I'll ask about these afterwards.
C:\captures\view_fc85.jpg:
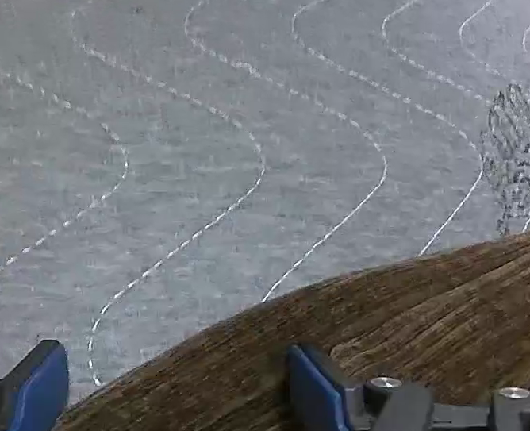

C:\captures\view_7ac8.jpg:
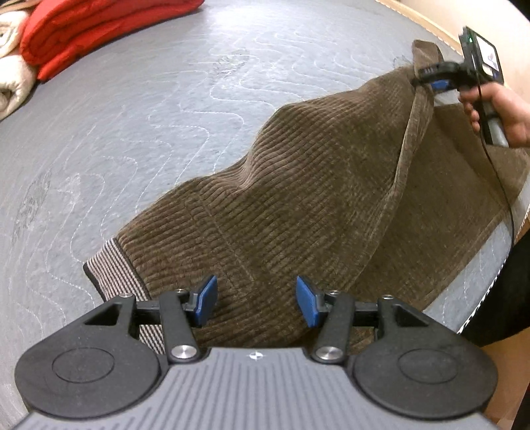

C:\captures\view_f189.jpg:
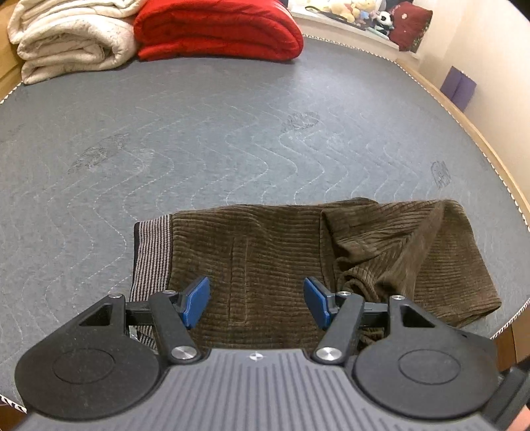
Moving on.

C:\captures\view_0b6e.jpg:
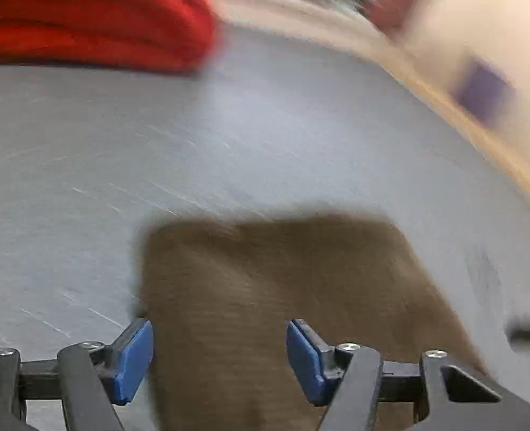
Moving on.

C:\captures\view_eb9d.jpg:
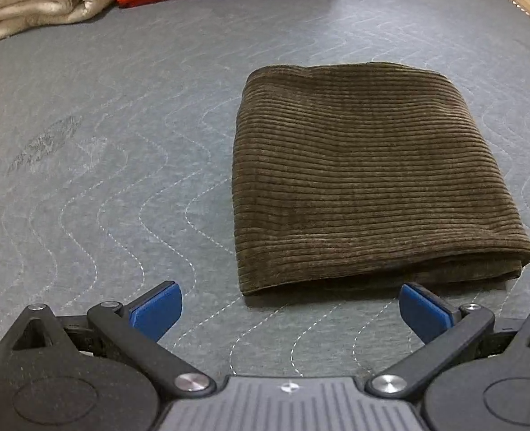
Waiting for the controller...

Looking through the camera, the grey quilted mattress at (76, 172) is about 39 centimetres away.
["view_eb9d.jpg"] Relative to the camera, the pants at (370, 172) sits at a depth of 27 centimetres.
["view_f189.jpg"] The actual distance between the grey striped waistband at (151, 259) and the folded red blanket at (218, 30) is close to 77 centimetres.
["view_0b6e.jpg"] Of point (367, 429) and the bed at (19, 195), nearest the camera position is point (367, 429).
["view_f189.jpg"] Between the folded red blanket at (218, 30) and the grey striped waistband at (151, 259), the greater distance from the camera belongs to the folded red blanket.
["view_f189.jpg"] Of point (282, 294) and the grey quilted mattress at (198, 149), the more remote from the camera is the grey quilted mattress at (198, 149).
